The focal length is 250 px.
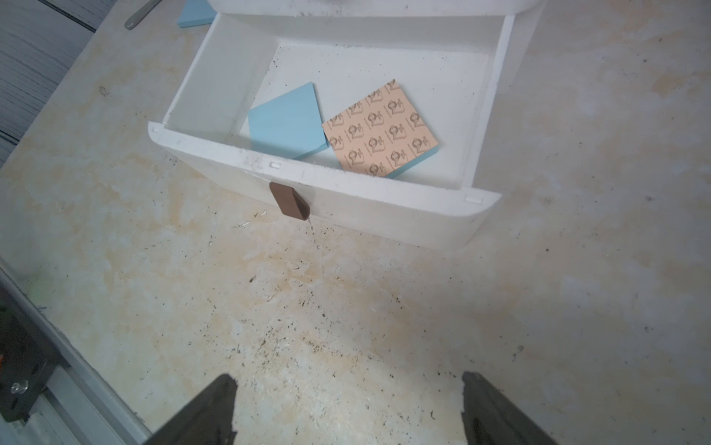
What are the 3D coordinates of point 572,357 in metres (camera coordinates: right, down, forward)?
(0.144, 0.076, 0.161)

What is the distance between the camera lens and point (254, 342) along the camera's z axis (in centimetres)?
21.8

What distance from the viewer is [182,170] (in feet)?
0.958

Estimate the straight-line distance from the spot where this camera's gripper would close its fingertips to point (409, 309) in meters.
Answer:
0.107

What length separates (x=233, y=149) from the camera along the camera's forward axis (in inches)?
7.08

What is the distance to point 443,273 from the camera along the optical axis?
0.193 m

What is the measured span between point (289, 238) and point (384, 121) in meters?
0.132

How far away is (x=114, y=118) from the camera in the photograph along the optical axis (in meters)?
0.351

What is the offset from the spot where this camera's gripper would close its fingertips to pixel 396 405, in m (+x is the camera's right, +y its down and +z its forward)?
(0.032, 0.066, 0.084)

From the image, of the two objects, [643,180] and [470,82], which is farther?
[470,82]

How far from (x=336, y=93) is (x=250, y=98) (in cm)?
9.9

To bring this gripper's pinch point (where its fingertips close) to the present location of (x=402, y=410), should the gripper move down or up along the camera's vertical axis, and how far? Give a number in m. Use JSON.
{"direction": "down", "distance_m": 0.068}

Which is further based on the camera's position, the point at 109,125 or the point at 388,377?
the point at 109,125

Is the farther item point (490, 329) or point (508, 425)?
point (490, 329)

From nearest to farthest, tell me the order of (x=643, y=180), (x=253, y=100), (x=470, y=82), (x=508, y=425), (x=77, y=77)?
(x=508, y=425), (x=643, y=180), (x=470, y=82), (x=253, y=100), (x=77, y=77)

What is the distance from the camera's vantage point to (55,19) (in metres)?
0.413

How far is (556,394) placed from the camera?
0.158 metres

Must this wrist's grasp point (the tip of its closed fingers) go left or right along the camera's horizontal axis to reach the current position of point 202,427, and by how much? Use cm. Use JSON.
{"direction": "left", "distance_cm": 4.4}

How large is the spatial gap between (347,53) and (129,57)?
14.19 inches

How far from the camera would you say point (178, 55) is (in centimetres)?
34.9

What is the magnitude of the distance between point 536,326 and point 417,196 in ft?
0.407

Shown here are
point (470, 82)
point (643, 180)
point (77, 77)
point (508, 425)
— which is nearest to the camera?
point (508, 425)

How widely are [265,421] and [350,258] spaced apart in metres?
0.139

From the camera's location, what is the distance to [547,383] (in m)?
0.161

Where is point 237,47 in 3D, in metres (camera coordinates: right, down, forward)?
(-0.112, -0.169, 0.246)

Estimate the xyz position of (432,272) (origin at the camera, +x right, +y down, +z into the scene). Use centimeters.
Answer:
(6.4, 3.0, 19.5)

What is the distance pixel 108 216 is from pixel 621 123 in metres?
0.516
